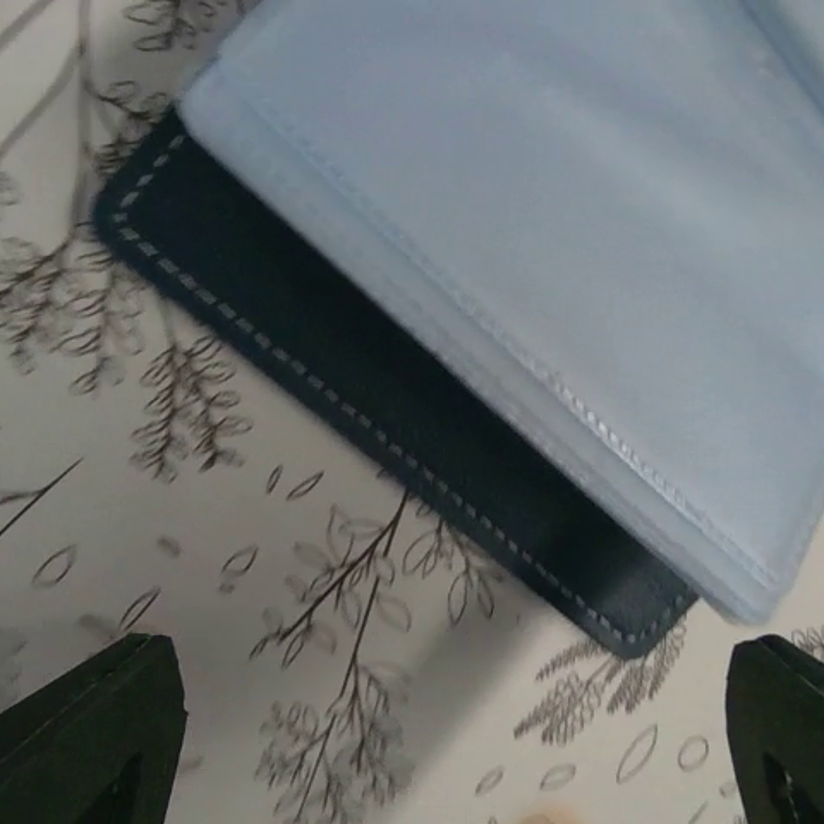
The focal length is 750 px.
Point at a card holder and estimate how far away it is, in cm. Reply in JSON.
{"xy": [191, 230], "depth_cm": 9.1}
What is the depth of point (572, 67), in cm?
9.5
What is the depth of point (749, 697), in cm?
8.8
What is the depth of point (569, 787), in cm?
12.5
